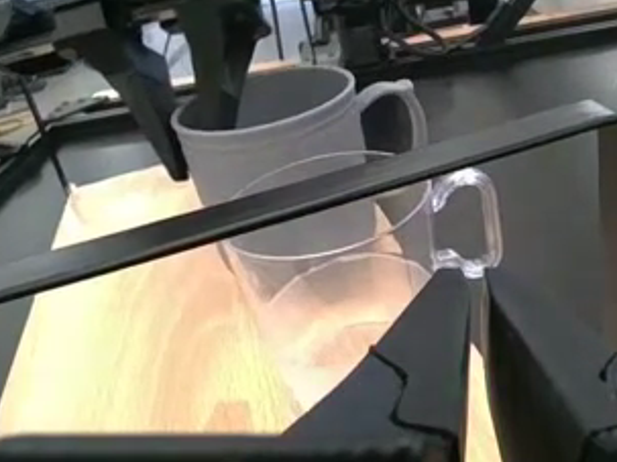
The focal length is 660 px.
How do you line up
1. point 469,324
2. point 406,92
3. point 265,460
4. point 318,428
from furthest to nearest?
point 406,92 > point 469,324 > point 318,428 > point 265,460

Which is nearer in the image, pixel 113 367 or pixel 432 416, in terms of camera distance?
pixel 432 416

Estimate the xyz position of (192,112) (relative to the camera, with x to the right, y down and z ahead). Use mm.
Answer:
(-53, -56, 318)

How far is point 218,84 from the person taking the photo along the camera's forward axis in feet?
1.016

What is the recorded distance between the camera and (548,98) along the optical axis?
0.585 metres

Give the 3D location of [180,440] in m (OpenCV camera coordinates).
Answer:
(-0.007, 0.011, 0.039)

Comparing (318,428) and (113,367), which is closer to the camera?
(318,428)

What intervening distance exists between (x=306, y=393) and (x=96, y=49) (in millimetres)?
176

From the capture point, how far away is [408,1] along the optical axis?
100.6cm

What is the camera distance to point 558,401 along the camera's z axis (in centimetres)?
6.4

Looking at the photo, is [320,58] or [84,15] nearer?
[84,15]

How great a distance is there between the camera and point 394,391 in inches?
2.61

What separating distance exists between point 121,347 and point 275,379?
0.084 m

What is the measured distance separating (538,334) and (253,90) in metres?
0.284

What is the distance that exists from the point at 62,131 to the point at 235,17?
0.547m

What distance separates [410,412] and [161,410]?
0.227 metres

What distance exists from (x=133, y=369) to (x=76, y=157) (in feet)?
1.542

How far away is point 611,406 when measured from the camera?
60 millimetres

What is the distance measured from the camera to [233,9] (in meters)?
0.294

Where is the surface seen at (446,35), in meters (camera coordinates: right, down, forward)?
(0.171, -0.242, 0.789)

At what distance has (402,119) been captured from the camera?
0.341 meters

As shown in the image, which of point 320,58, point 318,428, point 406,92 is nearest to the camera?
point 318,428

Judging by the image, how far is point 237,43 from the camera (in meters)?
0.309
